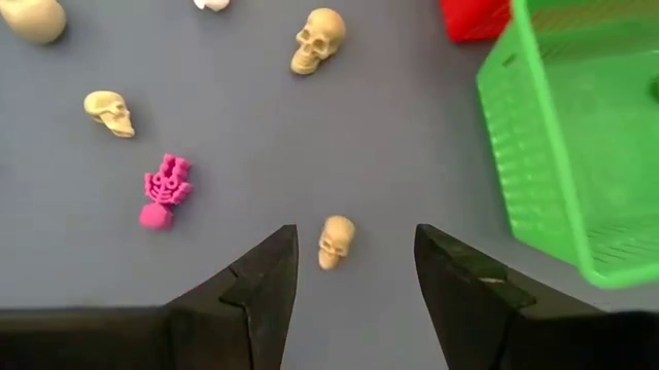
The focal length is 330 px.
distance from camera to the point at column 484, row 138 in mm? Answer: 176 mm.
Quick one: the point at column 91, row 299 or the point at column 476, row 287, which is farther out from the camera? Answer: The point at column 91, row 299.
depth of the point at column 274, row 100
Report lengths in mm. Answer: 170 mm.
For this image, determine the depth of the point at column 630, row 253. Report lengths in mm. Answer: 129 mm.
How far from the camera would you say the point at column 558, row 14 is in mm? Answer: 140 mm.
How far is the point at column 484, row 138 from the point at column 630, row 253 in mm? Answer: 78 mm.
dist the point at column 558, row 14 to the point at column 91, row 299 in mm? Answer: 241 mm.
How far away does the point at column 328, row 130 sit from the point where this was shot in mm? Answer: 171 mm.
